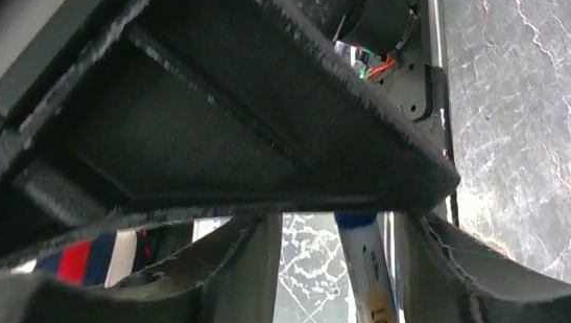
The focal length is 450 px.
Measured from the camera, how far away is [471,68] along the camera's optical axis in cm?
34.0

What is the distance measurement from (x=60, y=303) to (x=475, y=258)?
0.070 meters

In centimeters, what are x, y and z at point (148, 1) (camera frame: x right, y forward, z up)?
(-2.5, 8.4, 2.9)

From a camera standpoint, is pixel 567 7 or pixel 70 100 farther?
pixel 567 7

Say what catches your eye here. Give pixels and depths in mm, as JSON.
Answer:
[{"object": "white lettered pen", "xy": [375, 309], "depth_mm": 124}]

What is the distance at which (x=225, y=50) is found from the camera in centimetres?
9.5

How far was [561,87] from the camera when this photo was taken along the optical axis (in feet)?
0.891

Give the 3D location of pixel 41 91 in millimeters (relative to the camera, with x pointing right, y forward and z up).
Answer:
(-44, 87, 13)

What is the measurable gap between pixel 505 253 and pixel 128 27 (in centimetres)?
28.5

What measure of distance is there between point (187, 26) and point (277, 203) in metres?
0.044

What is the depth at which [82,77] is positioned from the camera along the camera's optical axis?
0.088 metres

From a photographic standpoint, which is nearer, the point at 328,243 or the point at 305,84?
the point at 305,84

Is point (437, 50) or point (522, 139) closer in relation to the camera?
point (522, 139)

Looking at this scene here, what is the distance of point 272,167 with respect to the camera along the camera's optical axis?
0.106 metres

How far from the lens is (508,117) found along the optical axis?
30.4 centimetres

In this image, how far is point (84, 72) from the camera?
8.7cm

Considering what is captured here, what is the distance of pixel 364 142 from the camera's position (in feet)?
0.343

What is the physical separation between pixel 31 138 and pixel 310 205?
0.192 ft
